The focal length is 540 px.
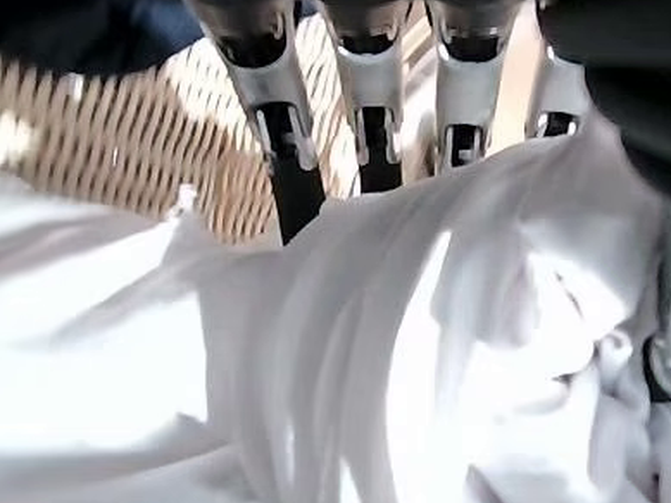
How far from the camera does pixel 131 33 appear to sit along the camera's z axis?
0.256 metres

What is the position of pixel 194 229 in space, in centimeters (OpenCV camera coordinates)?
(-3.9, -0.5, 15.7)

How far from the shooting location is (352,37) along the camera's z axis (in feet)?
0.375

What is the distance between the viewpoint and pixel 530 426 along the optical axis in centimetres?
7.6

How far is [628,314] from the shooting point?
3.02 inches

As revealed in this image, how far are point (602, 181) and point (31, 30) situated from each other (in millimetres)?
229

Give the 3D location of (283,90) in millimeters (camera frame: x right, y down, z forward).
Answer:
(-11, -35, 129)

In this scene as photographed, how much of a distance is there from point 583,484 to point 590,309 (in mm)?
26

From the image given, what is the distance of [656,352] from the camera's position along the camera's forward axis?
3.03 inches

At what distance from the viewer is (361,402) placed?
0.081m

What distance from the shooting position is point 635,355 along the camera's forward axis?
7.9cm

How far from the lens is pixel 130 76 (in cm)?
25.9

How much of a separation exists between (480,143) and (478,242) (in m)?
0.073

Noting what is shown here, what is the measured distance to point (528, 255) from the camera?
0.080 m

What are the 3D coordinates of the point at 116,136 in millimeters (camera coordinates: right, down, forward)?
(-96, -49, 260)

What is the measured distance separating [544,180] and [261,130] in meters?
0.074
